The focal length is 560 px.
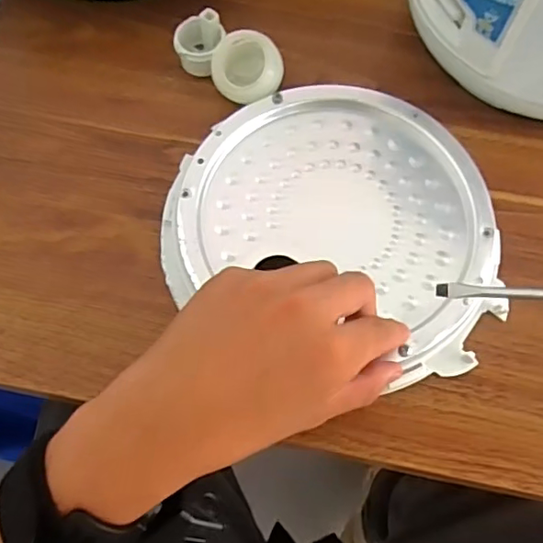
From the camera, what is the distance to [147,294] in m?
0.325

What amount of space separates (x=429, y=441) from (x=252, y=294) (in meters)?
0.135

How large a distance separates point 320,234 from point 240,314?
0.110 meters

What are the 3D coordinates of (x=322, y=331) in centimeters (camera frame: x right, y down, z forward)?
(2.1, 2.5, 22.8)

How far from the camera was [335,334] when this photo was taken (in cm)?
22.6

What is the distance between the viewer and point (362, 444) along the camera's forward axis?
0.968ft

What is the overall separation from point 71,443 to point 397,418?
0.166 meters

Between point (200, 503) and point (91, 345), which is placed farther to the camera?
point (91, 345)

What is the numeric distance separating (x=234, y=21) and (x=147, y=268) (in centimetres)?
19.7

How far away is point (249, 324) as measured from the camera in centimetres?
23.1

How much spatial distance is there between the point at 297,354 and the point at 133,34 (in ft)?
0.941

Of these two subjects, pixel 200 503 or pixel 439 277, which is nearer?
pixel 200 503

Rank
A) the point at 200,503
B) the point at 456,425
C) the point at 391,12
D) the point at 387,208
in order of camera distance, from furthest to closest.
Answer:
the point at 391,12, the point at 387,208, the point at 456,425, the point at 200,503

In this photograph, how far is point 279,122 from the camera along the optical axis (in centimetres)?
35.7

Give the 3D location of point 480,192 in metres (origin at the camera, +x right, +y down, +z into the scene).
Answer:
(0.126, -0.048, 0.335)

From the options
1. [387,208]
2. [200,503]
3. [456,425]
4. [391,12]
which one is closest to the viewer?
[200,503]

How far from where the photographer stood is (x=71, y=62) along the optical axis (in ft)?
1.293

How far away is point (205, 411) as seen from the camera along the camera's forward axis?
220 mm

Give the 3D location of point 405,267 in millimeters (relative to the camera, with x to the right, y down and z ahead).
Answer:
(78, -2, 323)

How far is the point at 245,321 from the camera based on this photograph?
232 millimetres

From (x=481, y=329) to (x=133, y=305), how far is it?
20.2cm

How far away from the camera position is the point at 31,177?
35.4 centimetres

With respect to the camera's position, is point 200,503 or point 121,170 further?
point 121,170
